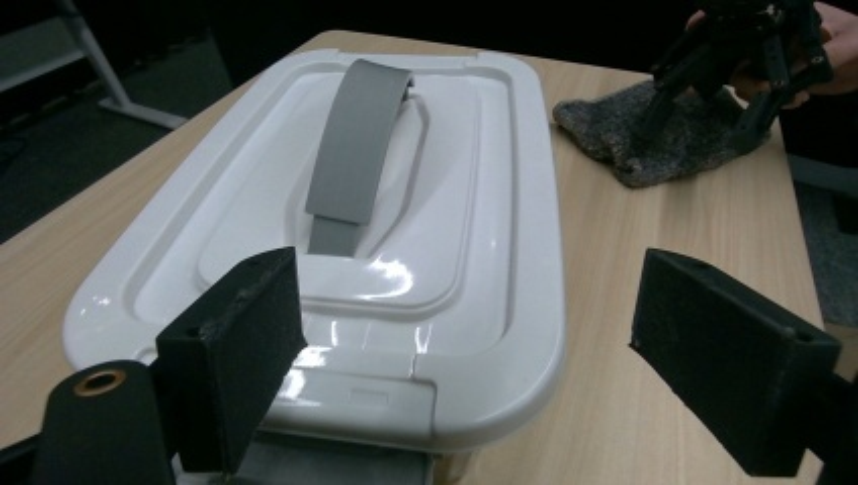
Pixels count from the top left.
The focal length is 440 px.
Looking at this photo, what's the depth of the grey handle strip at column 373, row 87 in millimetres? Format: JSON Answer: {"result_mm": 181}
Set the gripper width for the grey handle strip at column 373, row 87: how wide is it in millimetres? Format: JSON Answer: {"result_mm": 25}
